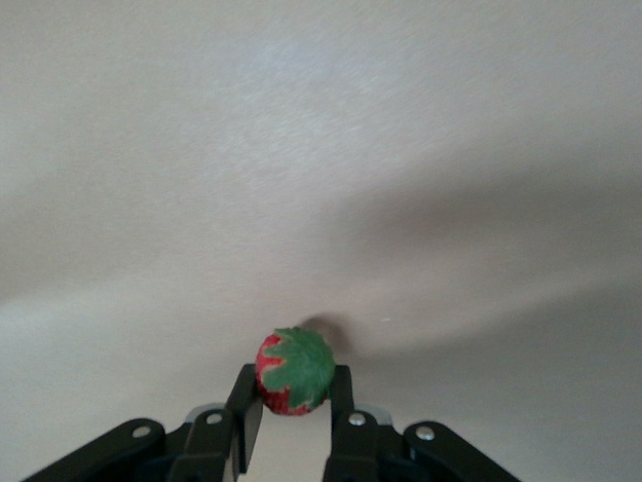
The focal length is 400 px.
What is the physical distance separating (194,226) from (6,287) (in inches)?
4.80

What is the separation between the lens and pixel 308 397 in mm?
133

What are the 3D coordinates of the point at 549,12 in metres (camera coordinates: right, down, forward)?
(0.075, -0.075, 0.130)

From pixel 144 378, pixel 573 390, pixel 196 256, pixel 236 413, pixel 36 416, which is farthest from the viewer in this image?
pixel 36 416

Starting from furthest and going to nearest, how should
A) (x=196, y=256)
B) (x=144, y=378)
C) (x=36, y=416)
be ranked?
1. (x=36, y=416)
2. (x=144, y=378)
3. (x=196, y=256)

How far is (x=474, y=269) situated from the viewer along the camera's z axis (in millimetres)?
154

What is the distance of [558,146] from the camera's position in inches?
5.40

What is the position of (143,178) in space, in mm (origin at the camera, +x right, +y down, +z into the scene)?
(-81, -29, 181)

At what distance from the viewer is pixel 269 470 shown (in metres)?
0.195

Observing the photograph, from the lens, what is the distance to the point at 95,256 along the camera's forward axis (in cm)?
19.6

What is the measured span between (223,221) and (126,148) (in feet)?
0.185

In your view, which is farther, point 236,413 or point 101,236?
point 101,236

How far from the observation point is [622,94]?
129 millimetres

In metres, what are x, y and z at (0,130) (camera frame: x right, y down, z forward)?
(-0.158, -0.055, 0.196)

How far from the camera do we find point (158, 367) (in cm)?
20.0

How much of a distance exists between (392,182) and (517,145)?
0.046 metres

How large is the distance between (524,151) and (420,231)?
4.7 centimetres

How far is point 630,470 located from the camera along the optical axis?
15.0cm

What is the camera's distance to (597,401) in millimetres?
149

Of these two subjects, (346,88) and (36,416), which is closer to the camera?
(346,88)

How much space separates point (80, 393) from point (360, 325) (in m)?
0.163

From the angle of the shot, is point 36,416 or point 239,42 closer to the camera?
point 239,42

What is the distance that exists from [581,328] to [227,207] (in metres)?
0.149
